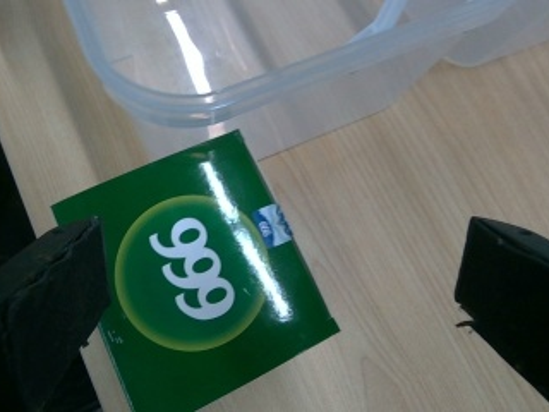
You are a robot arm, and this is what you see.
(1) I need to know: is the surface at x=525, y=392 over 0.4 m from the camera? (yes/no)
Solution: no
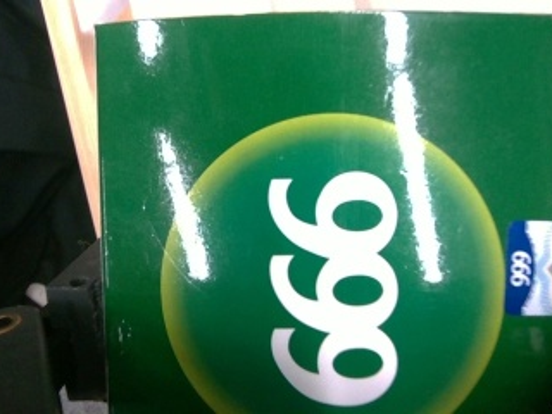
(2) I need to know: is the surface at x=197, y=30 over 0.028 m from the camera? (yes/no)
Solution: yes
